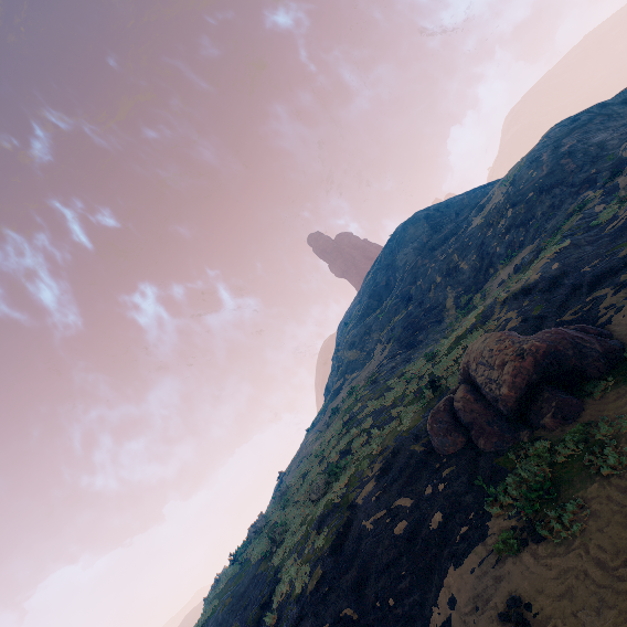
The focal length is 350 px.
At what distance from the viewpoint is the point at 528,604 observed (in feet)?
19.5

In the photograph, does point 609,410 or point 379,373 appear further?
point 379,373

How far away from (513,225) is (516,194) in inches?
161

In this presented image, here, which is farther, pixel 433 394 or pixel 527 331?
pixel 433 394

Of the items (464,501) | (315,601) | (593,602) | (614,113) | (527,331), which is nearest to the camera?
(593,602)

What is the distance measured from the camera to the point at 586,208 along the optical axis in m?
18.9

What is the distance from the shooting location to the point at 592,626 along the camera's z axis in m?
4.81

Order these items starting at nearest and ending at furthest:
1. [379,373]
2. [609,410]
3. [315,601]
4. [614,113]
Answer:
1. [609,410]
2. [315,601]
3. [379,373]
4. [614,113]

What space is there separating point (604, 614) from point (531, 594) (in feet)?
4.85

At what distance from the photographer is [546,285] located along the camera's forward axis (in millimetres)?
14593

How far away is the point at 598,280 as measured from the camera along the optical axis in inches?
488

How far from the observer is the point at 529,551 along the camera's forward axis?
6.75 metres

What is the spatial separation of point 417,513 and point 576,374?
568 centimetres

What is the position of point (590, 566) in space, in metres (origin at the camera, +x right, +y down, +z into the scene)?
(4.35, 3.97, 5.50)

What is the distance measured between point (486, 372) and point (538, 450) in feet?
8.83

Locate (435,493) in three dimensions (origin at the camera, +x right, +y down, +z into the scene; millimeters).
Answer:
(3460, 5072, 9915)

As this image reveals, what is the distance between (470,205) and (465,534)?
39625mm

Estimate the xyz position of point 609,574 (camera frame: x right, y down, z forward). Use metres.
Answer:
(4.38, 3.84, 5.16)

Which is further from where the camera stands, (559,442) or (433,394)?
(433,394)

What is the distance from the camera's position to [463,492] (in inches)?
368

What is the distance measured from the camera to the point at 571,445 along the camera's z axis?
7788mm

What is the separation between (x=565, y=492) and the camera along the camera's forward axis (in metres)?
7.08

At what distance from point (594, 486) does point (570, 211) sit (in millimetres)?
19779
